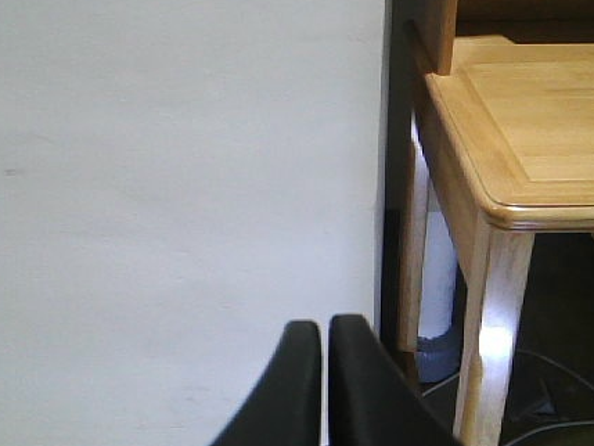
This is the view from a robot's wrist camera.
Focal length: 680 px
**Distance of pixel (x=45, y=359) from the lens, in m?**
1.020 meters

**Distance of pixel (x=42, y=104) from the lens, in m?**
0.805 meters

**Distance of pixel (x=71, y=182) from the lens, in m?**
0.860 meters

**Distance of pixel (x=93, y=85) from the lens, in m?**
0.791 meters

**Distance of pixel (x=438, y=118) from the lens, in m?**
0.726 meters

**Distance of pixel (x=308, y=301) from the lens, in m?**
0.962 meters

